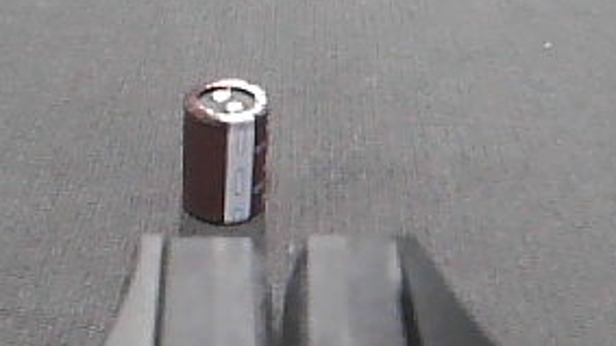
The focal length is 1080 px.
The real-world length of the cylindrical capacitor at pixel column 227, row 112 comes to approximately 2.0 in.
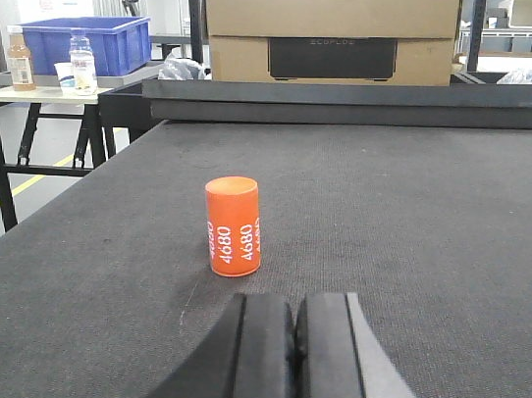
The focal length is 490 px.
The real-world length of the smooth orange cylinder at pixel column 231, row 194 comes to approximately 3.5 in.
